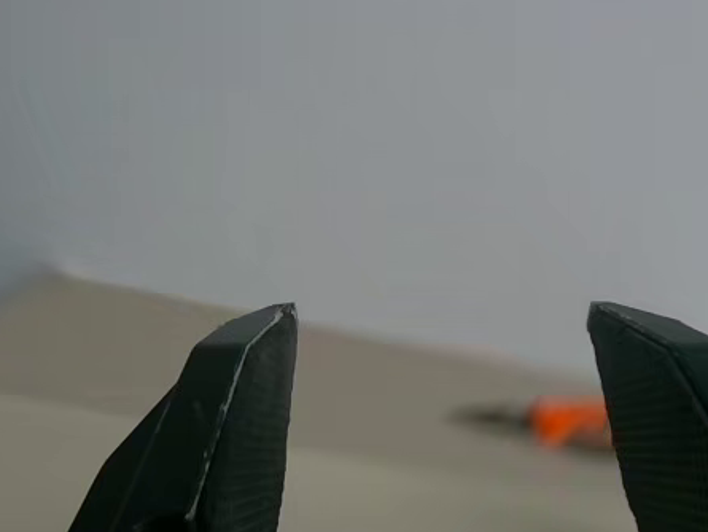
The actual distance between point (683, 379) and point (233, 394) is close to 2.0 inches.
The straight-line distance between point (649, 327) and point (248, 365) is 2.1 inches.
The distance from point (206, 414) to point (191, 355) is 0.5 inches.
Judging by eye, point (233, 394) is 2.8 inches from the camera.
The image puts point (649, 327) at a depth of 3.2 inches.
